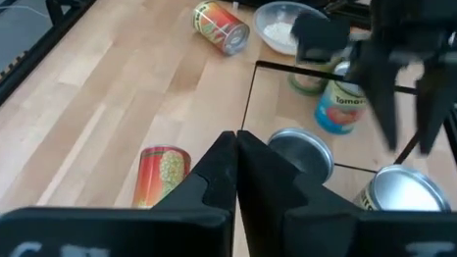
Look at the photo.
What would it take, sideways and vertically, for the arm to point at the silver lid at pixel x=404, y=191? No need to be exact. Don't use digits. Answer: eighteen centimetres to the right and fourteen centimetres down
How much farther forward along the gripper's pointing direction is the silver lid at pixel x=404, y=191 than the fingertips? No need to be exact. Don't use digits. Answer: fifteen centimetres
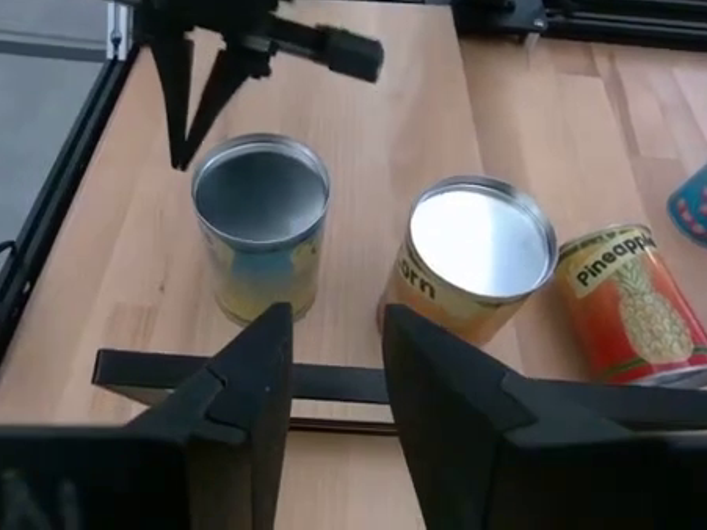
How much farther forward along the gripper's pointing direction is the corn can at pixel x=480, y=245 than the fingertips? No need to be exact. Don't use digits. Answer: twelve centimetres
